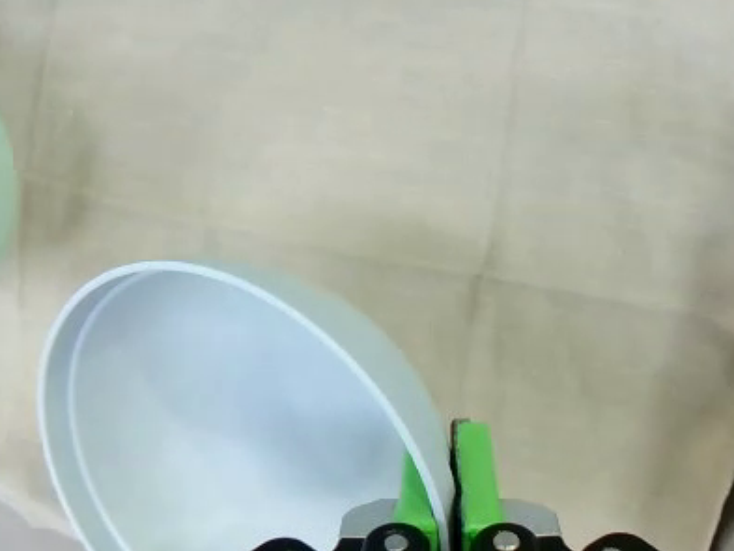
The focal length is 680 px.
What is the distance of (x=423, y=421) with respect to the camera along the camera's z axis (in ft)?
0.46

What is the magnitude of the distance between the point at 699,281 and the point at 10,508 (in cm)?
37.2

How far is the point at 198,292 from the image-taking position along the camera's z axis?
6.75 inches

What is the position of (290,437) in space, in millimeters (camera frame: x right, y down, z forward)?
(-22, 44, 183)

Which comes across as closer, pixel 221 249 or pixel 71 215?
pixel 221 249

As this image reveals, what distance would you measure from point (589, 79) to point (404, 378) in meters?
0.12

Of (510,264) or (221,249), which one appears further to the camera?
(221,249)

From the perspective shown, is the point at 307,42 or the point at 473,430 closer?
the point at 473,430

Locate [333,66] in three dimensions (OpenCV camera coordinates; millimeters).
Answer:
(-13, -73, 231)

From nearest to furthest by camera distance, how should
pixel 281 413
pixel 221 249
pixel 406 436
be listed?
pixel 406 436 < pixel 281 413 < pixel 221 249

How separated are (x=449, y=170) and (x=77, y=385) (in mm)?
134

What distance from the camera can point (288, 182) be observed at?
24.3cm

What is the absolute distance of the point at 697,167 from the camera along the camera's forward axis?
0.621 feet

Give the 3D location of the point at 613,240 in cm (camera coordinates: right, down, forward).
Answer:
(7.8, -1.1, 20.5)

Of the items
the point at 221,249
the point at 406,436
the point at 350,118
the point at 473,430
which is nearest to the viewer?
the point at 406,436

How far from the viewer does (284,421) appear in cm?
18.1

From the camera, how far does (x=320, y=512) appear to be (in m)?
0.19

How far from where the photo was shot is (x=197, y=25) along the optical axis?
24.5 centimetres

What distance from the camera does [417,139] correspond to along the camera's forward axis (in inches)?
8.81

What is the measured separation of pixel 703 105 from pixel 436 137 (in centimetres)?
8.7

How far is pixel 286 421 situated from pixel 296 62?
0.13 metres

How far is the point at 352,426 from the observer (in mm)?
173

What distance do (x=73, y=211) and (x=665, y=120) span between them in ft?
0.78
